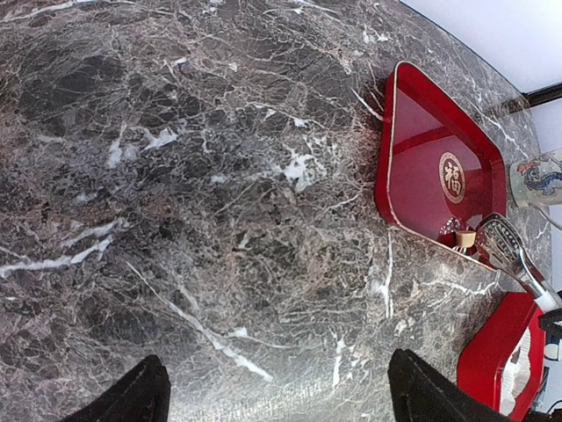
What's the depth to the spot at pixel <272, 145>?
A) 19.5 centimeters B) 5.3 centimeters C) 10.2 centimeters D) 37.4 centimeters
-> A
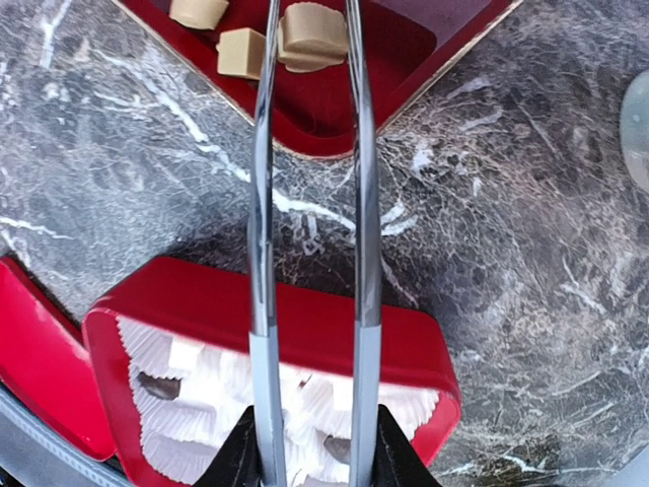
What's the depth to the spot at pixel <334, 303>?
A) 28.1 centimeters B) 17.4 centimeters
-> B
